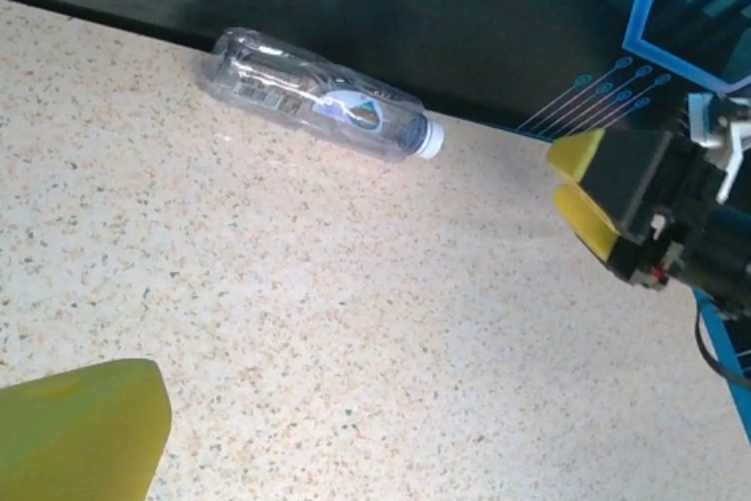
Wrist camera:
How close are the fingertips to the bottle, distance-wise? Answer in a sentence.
Measured at the fingertips, my distance to the bottle is 35.4 centimeters.
